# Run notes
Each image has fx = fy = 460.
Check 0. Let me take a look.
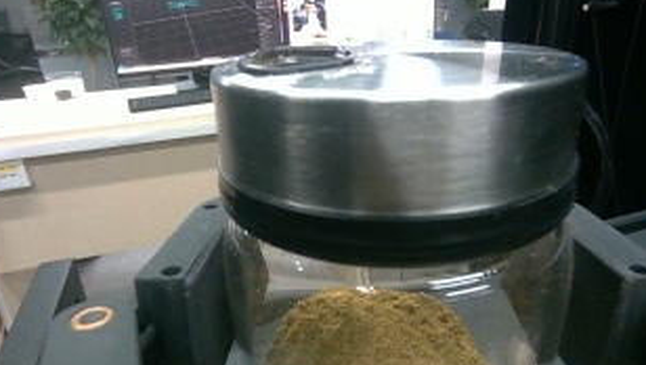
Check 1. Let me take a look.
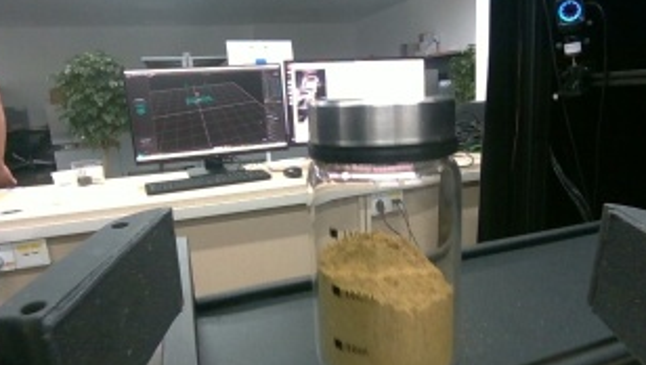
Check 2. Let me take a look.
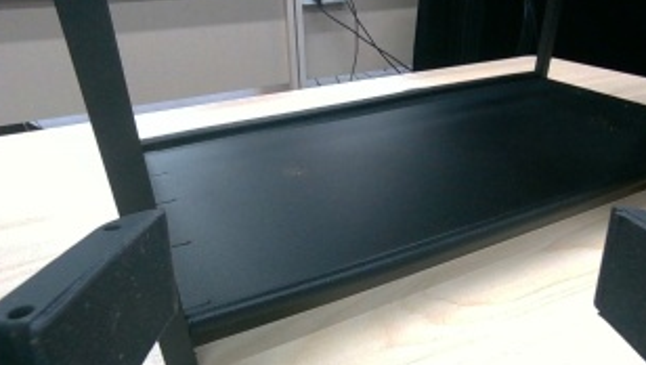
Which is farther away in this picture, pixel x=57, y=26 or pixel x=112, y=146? pixel x=57, y=26
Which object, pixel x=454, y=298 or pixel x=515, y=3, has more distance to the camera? pixel x=515, y=3
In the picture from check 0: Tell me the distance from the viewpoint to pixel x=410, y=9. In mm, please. 1794 mm
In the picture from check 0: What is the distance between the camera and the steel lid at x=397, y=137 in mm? 53 mm
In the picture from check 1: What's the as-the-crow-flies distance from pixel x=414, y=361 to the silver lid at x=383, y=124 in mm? 86 mm
